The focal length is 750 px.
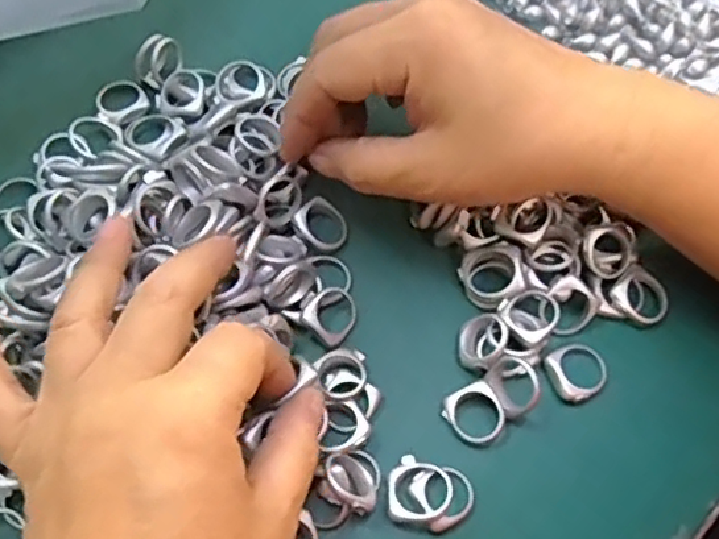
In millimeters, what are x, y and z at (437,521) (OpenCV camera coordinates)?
(27, 88, 258)

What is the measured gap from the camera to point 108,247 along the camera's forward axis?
0.25 m

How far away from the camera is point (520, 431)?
279 mm

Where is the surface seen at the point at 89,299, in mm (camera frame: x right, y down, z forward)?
(-84, 10, 232)

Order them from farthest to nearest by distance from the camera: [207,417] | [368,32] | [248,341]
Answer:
[368,32] > [248,341] > [207,417]

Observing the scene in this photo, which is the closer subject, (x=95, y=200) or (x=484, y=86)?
(x=484, y=86)

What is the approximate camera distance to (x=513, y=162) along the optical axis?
25.7cm

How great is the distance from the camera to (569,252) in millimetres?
303

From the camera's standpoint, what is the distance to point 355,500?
25.1 cm

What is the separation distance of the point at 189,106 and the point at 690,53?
0.729ft

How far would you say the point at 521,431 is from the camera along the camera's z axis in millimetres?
280

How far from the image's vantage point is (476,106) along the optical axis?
249 mm

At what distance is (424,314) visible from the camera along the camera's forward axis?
11.80 inches

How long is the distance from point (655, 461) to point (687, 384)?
0.04 m

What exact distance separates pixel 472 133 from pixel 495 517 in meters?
0.13

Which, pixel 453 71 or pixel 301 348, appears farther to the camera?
pixel 301 348

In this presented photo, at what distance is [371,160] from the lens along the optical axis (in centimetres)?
27.5

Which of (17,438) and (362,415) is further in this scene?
(362,415)

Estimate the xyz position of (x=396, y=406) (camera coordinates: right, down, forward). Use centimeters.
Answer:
(1.4, 5.2, 28.3)

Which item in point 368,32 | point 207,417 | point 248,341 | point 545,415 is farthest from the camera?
point 545,415

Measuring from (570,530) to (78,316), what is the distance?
0.599 feet

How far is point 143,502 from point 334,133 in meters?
0.17

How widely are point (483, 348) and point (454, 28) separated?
11.6 cm
